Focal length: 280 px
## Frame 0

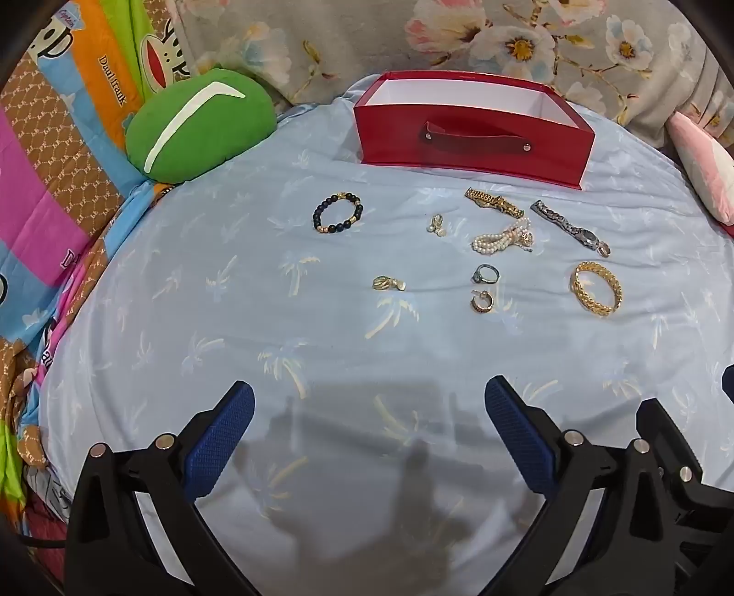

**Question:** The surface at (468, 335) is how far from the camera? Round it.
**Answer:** 19cm.

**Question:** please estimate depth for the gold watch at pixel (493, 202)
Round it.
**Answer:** 28cm.

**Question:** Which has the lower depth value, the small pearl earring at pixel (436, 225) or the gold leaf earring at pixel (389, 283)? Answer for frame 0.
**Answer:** The gold leaf earring.

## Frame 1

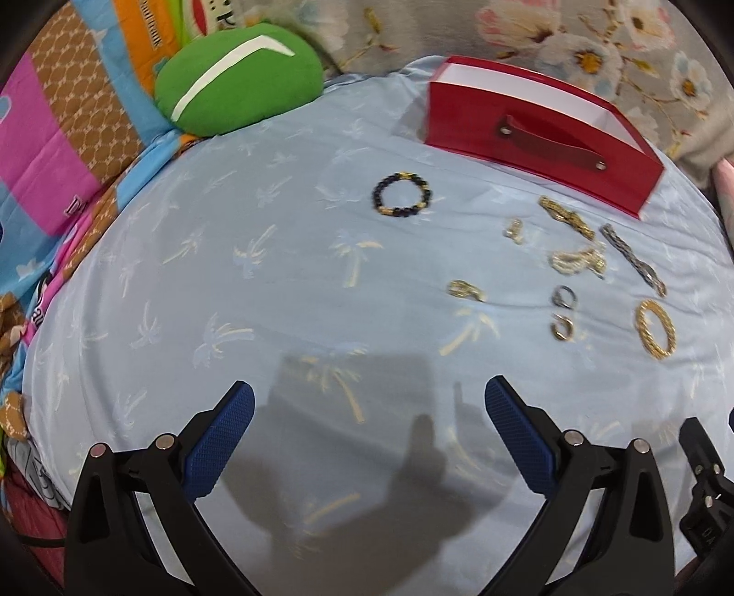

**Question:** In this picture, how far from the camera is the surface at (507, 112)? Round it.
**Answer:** 24cm.

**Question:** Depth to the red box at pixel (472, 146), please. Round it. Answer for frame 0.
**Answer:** 30cm.

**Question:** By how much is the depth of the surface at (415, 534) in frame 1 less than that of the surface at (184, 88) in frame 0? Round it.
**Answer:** 30cm.

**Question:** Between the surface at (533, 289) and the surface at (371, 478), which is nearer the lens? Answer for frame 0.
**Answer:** The surface at (371, 478).

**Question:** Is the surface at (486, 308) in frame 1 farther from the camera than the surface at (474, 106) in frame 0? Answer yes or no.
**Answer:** No.

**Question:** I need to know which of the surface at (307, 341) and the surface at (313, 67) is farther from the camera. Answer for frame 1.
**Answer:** The surface at (313, 67).

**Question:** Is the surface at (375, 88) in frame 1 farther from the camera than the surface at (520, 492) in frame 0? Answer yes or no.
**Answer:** Yes.

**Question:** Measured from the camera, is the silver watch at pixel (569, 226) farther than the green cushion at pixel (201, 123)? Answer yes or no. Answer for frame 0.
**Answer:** No.

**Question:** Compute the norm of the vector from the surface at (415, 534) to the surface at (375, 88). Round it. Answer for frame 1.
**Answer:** 61cm.

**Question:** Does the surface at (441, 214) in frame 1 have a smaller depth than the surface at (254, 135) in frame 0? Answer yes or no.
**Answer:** Yes.

